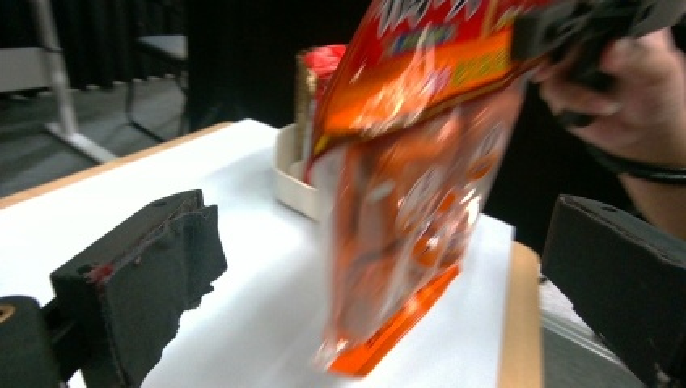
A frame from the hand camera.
Of the spot at column 400, row 230 and the spot at column 450, row 340, the one with the larger depth is the spot at column 450, row 340.
The estimated distance from the spot at column 450, row 340 to the spot at column 25, row 126 is 2.09 meters.
From the viewpoint of this photo, the spot at column 47, row 26 is 1.37 meters away.
